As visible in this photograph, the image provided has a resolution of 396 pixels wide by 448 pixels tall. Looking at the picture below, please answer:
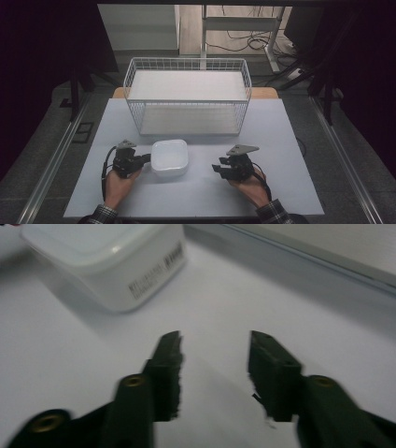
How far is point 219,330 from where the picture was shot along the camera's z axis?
171 mm

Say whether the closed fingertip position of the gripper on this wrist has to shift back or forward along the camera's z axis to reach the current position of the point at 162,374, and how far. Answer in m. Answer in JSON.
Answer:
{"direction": "back", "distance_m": 0.039}

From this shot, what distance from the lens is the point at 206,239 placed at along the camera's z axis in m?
0.236

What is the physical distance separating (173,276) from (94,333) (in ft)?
0.312

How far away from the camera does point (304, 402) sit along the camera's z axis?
0.067 m

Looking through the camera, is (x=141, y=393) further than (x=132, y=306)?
No

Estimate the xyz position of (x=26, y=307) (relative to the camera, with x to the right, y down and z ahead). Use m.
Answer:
(-0.185, -0.031, 0.218)

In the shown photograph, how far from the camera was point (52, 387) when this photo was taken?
165mm

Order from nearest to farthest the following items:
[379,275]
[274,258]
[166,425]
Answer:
[166,425]
[379,275]
[274,258]

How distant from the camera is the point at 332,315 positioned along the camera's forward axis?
0.161m

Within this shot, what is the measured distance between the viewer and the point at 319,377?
0.070 m

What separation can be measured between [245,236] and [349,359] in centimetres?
16.4

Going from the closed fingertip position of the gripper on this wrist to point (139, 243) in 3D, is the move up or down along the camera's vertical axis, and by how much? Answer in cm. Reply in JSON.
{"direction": "up", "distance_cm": 7.6}

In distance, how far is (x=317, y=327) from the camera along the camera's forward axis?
15.8 centimetres

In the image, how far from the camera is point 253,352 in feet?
0.302

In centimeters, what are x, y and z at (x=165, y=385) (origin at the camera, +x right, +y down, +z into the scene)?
(-1.2, 1.8, 7.4)

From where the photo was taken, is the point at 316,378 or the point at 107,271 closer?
the point at 316,378

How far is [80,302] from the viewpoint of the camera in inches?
8.31

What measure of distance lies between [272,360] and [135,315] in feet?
0.483

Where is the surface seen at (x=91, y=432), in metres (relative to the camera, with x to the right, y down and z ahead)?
(-0.031, 0.029, 0.060)

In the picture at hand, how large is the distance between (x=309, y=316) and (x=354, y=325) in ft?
0.104

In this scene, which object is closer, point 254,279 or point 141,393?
point 141,393

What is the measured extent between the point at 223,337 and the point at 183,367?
0.041m

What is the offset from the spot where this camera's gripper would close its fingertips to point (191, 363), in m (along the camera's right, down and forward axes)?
(-0.013, 0.015, 0.046)

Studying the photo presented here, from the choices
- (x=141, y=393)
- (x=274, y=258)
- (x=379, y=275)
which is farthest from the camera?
(x=274, y=258)

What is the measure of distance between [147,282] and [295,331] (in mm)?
134

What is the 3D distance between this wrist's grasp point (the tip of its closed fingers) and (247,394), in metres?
0.051
